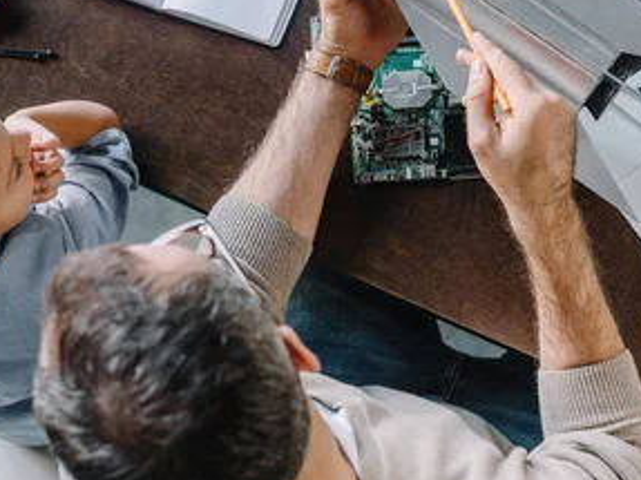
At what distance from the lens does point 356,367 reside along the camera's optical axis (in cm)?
186

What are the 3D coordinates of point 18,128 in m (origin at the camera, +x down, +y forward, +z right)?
(-0.14, 1.59, -0.37)

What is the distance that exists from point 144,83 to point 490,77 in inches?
19.4

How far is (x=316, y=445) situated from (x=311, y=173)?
17.6 inches

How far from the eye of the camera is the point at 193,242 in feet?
4.78

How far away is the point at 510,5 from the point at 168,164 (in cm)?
49

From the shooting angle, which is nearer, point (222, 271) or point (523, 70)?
point (222, 271)

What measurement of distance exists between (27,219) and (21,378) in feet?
0.67

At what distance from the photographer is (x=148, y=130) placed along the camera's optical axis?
1.69m

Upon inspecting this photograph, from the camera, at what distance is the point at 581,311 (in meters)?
1.44

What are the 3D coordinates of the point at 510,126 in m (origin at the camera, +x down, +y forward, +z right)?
(-0.12, 1.41, 0.21)

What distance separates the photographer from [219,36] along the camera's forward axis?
5.64ft

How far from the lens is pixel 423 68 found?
1665mm

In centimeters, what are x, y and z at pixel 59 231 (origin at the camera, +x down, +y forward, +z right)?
(-1, 159, -32)

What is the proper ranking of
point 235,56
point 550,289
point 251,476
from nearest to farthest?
point 251,476
point 550,289
point 235,56

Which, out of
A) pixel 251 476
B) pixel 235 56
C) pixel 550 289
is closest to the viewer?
pixel 251 476

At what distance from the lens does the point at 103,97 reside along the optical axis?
171 cm

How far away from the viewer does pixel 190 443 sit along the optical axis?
1089mm

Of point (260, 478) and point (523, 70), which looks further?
point (523, 70)

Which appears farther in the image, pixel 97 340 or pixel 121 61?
pixel 121 61

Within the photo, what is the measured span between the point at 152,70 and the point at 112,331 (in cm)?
67

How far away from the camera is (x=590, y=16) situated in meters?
1.54

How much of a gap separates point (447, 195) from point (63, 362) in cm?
65
